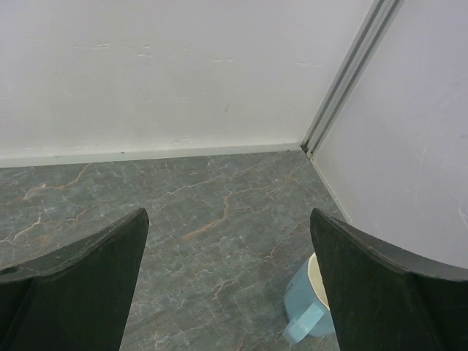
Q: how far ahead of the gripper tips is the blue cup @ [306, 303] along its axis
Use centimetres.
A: 1.3 cm.
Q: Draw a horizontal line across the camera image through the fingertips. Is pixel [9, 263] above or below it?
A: Below.
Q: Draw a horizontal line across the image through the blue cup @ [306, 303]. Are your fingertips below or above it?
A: Above.
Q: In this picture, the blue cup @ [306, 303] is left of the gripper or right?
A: Right.
